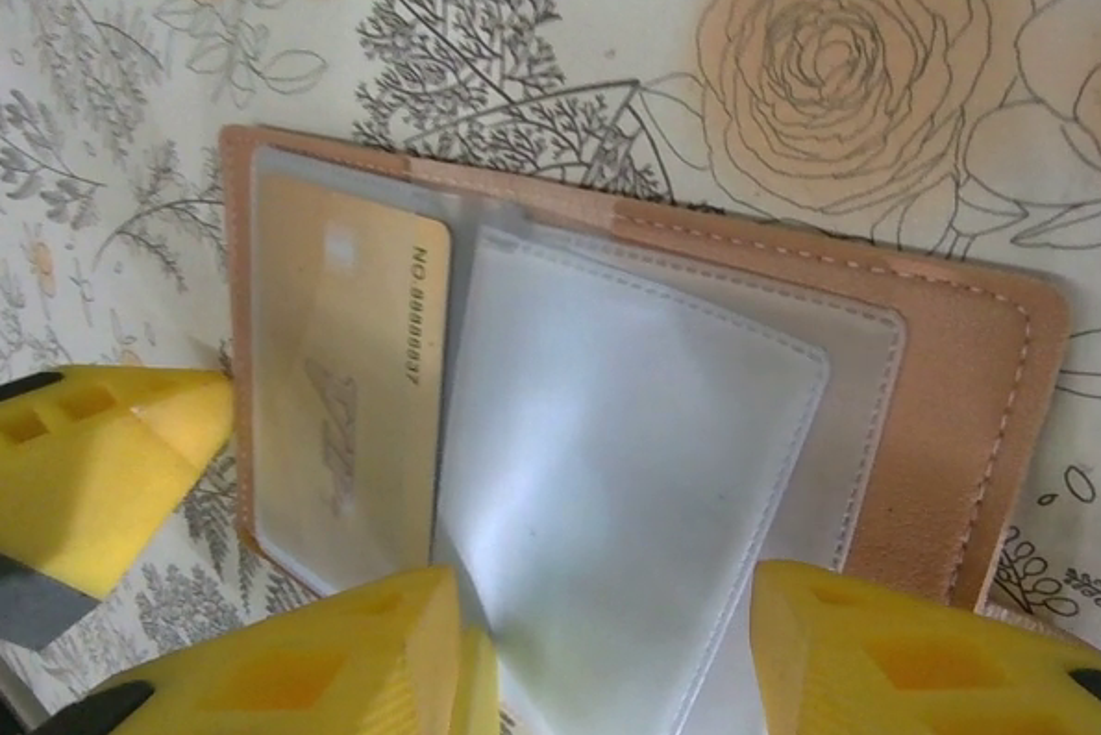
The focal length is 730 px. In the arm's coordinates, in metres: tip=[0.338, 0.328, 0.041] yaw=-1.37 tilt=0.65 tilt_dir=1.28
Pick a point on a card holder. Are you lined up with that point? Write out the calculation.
Card holder: at (963, 417)
Going straight down, the gripper lands at: (683, 536)
Offset right in the picture ≈ 0.038 m
Offset up in the picture ≈ 0.024 m
Picture right, in the arm's axes = (cos(yaw), sin(yaw)) = (cos(-1.37), sin(-1.37)) = (0.199, -0.980)
Picture up, in the arm's axes = (-sin(yaw), cos(yaw)) = (0.980, 0.199)
Move = offset right * picture right + offset up * picture up = 0.038 * (0.199, -0.980) + 0.024 * (0.980, 0.199) = (0.031, -0.032) m
Goal = tip + move = (0.338, 0.328) + (0.031, -0.032) = (0.369, 0.296) m
Length of the move = sqrt(0.031^2 + (-0.032)^2) = 0.045 m
Lined up (within 0.02 m)? 0.045 >= 0.02, so no
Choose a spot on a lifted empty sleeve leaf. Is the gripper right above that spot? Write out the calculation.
Lifted empty sleeve leaf: at (611, 473)
Going straight down, the gripper lands at: (683, 536)
Offset right in the picture ≈ -0.013 m
Offset up in the picture ≈ 0.009 m
Picture right, in the arm's axes = (cos(yaw), sin(yaw)) = (cos(-1.37), sin(-1.37)) = (0.199, -0.980)
Picture up, in the arm's axes = (-sin(yaw), cos(yaw)) = (0.980, 0.199)
Move = offset right * picture right + offset up * picture up = -0.013 * (0.199, -0.980) + 0.009 * (0.980, 0.199) = (0.006, 0.015) m
Goal = tip + move = (0.338, 0.328) + (0.006, 0.015) = (0.344, 0.343) m
Length of the move = sqrt(0.006^2 + 0.015^2) = 0.016 m
Lined up (within 0.02 m)? 0.016 < 0.02, so yes
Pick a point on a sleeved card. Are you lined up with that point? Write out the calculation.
Sleeved card: at (354, 382)
Going straight down, the gripper lands at: (683, 536)
Offset right in the picture ≈ -0.074 m
Offset up in the picture ≈ 0.016 m
Picture right, in the arm's axes = (cos(yaw), sin(yaw)) = (cos(-1.37), sin(-1.37)) = (0.199, -0.980)
Picture up, in the arm's axes = (-sin(yaw), cos(yaw)) = (0.980, 0.199)
Move = offset right * picture right + offset up * picture up = -0.074 * (0.199, -0.980) + 0.016 * (0.980, 0.199) = (0.001, 0.076) m
Goal = tip + move = (0.338, 0.328) + (0.001, 0.076) = (0.339, 0.404) m
Length of the move = sqrt(0.001^2 + 0.076^2) = 0.076 m
Lined up (within 0.02 m)? 0.076 >= 0.02, so no
